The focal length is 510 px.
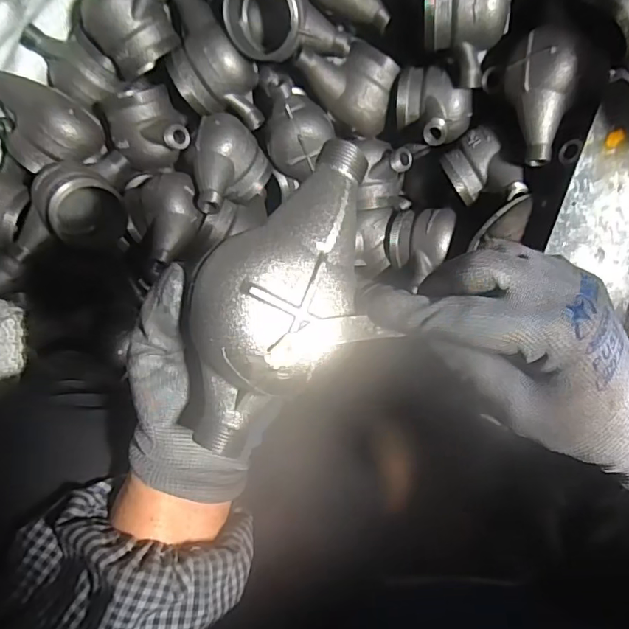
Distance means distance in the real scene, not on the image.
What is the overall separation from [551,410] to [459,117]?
1.469 feet

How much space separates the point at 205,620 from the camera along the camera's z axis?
0.837ft

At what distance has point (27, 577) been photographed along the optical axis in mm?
272

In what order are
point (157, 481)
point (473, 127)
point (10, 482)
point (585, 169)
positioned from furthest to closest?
point (473, 127) > point (585, 169) > point (10, 482) > point (157, 481)

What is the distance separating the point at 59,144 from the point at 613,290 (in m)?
0.60

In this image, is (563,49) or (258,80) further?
(258,80)

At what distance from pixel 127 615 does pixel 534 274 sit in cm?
24.3

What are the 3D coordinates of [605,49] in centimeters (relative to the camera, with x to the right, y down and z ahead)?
(28.3, -25.4, 49.4)

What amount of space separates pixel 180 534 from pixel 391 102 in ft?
1.65

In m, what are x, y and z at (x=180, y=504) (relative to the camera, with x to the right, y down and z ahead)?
(-0.072, 0.104, 0.274)

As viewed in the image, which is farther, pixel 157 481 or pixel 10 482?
pixel 10 482

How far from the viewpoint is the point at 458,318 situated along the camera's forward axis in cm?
20.8

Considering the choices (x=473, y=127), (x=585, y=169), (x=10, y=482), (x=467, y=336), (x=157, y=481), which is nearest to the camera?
(x=467, y=336)

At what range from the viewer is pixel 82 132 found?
600 millimetres

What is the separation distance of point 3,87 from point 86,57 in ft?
0.31

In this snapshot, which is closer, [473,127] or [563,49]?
[563,49]

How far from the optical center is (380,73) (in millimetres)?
584

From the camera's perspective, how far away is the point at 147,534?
0.868 feet

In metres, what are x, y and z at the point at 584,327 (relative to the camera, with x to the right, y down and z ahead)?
(0.106, 0.005, 0.189)

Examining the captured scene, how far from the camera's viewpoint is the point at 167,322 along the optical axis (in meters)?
0.25

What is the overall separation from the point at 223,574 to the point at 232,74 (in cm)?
51.5

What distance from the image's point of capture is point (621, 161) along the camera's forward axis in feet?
1.55

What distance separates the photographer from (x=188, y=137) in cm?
59.5
